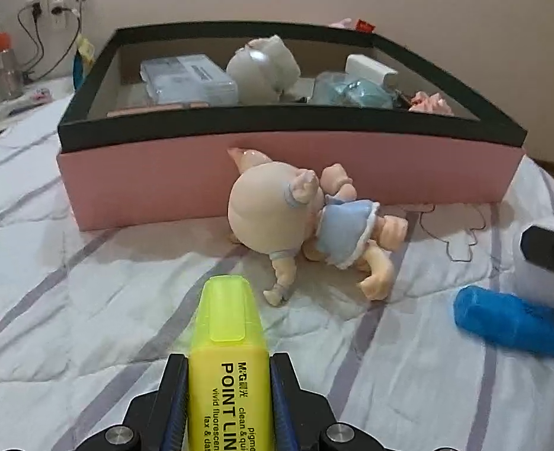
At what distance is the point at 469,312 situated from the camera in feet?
0.469

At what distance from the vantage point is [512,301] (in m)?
0.144

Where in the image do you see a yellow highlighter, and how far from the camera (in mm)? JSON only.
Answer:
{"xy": [231, 432], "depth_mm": 85}

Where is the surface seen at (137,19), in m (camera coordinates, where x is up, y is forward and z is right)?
(0.761, 1.098, -0.463)

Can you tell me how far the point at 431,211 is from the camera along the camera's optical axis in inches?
8.27

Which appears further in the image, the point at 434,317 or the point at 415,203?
the point at 415,203

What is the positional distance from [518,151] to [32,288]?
11.58 inches

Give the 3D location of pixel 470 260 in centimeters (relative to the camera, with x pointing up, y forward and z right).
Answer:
(-1.6, 18.2, 10.8)

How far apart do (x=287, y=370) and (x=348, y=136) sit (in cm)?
11.5

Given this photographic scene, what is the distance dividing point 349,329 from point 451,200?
0.130m

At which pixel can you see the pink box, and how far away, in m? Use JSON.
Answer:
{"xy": [292, 148], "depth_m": 0.167}

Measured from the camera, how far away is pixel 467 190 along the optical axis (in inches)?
8.51

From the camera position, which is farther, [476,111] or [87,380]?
[476,111]

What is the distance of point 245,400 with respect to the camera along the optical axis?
3.56 inches

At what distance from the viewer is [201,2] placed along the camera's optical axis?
112.8 centimetres

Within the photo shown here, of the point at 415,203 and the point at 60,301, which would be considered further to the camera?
the point at 415,203

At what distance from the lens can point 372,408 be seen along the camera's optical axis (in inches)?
4.50

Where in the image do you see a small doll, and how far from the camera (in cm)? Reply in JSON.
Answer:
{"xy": [293, 225], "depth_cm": 14.5}

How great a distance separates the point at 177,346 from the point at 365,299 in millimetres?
81

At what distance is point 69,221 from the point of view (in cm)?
16.7
